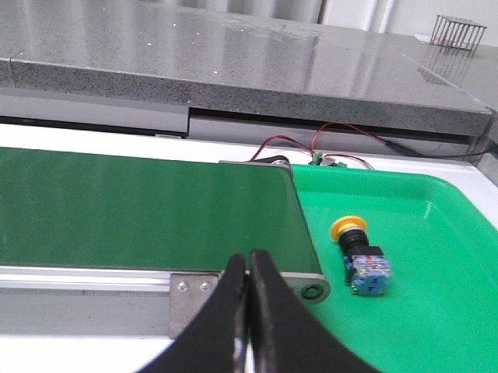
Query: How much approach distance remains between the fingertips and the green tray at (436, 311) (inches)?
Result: 7.3 inches ahead.
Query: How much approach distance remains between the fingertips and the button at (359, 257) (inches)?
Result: 8.2 inches ahead.
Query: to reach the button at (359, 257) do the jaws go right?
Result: yes
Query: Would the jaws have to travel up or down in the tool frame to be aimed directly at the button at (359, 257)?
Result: It's down in the gripper's frame.
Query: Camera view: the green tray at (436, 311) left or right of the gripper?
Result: It's right for the green tray at (436, 311).
